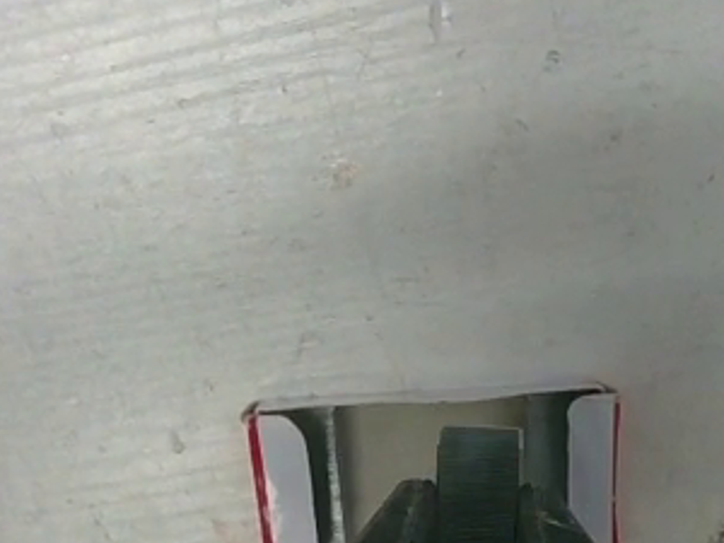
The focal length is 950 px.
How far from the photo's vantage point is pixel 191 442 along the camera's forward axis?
189 mm

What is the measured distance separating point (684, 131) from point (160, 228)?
0.098 metres

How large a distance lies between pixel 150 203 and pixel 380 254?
0.043 metres

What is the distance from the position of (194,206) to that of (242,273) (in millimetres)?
15

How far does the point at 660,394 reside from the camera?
18.0cm

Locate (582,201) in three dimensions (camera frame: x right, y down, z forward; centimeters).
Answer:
(4.1, -1.3, 17.6)

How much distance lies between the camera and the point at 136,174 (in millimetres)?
183

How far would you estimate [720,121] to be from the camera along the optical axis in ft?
0.565

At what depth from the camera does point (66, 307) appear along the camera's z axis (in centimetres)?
18.8

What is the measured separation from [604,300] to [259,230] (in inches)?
2.60

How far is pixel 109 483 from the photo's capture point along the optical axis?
19.2 cm

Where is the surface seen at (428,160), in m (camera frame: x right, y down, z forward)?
(0.013, -0.020, 0.178)

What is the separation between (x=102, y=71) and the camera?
18.1 centimetres

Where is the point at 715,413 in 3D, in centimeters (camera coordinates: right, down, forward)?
(7.0, 2.8, 17.9)

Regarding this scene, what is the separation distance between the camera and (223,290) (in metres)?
0.185

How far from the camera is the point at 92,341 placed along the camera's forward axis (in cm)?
18.8

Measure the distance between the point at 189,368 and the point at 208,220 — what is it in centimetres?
2.8

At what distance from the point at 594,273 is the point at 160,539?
10.1 centimetres
